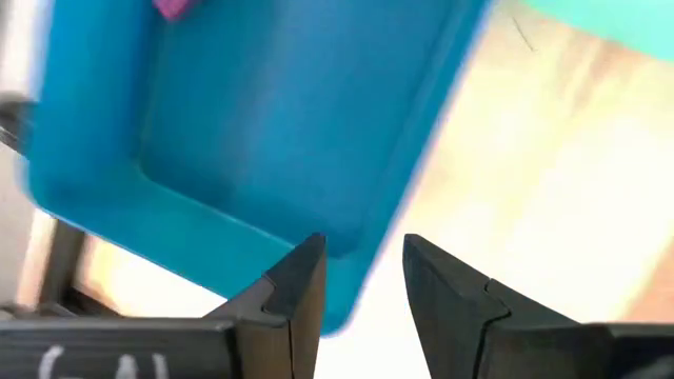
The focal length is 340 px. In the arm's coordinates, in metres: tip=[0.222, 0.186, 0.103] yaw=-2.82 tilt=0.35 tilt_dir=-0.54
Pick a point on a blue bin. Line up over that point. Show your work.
Blue bin: at (235, 121)
Where the gripper would land: (394, 211)
Error right in the image ~ -0.102 m
Error up in the image ~ 0.056 m
Image right, in the arm's axes = (cos(yaw), sin(yaw)) = (cos(-2.82), sin(-2.82)) = (-0.949, -0.316)
Image up, in the arm's axes = (-sin(yaw), cos(yaw)) = (0.316, -0.949)
Move = error right * image right + error up * image up = -0.102 * (-0.949, -0.316) + 0.056 * (0.316, -0.949) = (0.114, -0.021) m
Goal = tip + move = (0.222, 0.186) + (0.114, -0.021) = (0.336, 0.165) m
Length of the move = sqrt(0.114**2 + (-0.021)**2) = 0.116 m
Lined up already (within 0.02 m)? 0.116 >= 0.02, so no
